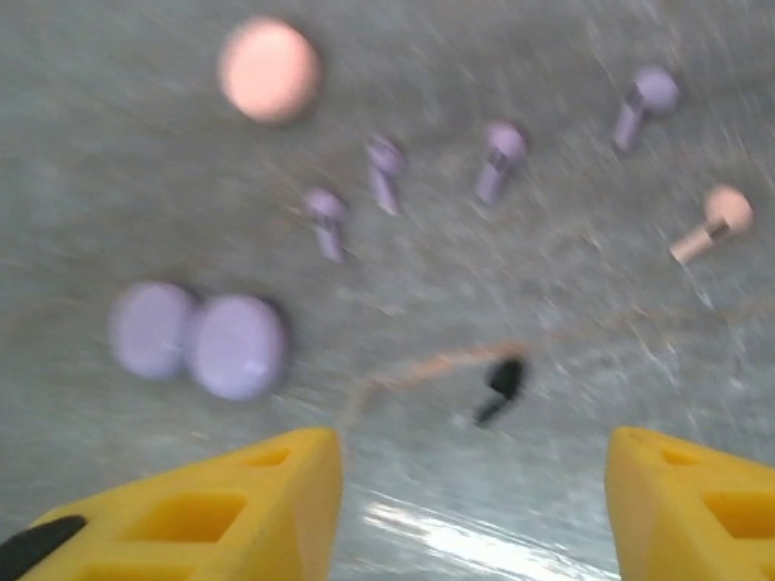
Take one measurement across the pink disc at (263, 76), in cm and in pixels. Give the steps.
True size ≈ 4.9 cm
Edges: (234, 106), (303, 36)
Size in the image = √((303 - 234)² + (106 - 36)²) = 98 px
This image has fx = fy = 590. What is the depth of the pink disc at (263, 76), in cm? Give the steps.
Depth = focal length × true size / size in the image = 590 × 4.9 / 98 = 29.5 cm
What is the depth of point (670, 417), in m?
0.220
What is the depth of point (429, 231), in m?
0.266
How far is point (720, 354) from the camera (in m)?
0.217
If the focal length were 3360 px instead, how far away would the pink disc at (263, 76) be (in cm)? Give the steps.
Depth = focal length × true size / size in the image = 3360 × 4.9 / 98 = 168.0 cm
